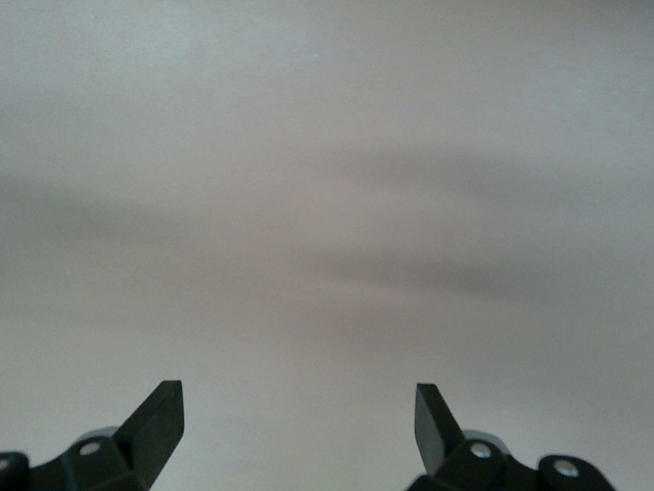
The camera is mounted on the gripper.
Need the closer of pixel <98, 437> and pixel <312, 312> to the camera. Between pixel <98, 437> and pixel <312, 312>, the lens is nearest to pixel <98, 437>.
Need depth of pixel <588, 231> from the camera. Judging by eye, pixel <588, 231> is 397 mm from the camera.
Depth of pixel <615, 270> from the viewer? The camera is separated from pixel <615, 270> by 411 mm.
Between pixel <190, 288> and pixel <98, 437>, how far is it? Pixel <190, 288> lies at a distance from pixel <98, 437> of about 333 mm.
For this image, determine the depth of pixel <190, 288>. Judging by eye, pixel <190, 288> is 431 mm from the camera.
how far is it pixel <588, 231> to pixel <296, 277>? Pixel <296, 277> lies at a distance from pixel <588, 231> of about 302 mm.
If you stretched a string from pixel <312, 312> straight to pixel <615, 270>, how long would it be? The 3D distance between pixel <312, 312> and pixel <615, 270> comes to 324 mm.
